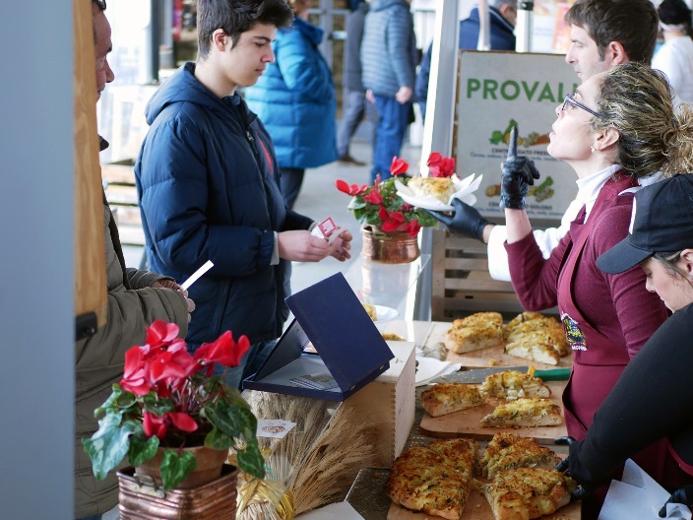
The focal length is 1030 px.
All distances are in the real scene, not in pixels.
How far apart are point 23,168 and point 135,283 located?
1.36 metres

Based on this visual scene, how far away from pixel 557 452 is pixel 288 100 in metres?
5.33

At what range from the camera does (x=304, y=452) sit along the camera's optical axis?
2.10 metres

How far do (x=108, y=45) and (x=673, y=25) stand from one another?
21.2ft

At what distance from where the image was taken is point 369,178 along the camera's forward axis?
1022 cm

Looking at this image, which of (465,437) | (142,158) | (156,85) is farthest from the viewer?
(156,85)

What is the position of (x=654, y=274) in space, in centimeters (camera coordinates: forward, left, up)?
(206, -62, -3)

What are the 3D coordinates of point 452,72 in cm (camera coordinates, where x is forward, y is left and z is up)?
(498, -51, 91)

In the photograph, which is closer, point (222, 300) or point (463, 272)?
point (222, 300)

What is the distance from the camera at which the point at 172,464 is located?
1.39m

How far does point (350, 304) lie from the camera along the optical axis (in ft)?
7.61

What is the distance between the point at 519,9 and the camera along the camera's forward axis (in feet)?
19.0

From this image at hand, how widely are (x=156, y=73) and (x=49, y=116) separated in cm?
858

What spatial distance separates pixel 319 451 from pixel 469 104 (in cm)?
273

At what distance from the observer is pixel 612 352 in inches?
94.7

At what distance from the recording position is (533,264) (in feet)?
9.61

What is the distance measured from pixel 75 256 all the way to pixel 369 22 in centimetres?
868

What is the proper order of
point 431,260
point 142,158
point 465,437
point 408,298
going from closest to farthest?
point 465,437 < point 142,158 < point 408,298 < point 431,260

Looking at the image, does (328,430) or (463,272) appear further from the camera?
(463,272)

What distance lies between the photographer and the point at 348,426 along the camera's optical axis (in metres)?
2.24

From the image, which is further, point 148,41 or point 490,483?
point 148,41

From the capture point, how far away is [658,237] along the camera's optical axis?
1.99 metres

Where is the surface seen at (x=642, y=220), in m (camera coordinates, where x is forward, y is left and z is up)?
(2.02, -0.58, 0.08)
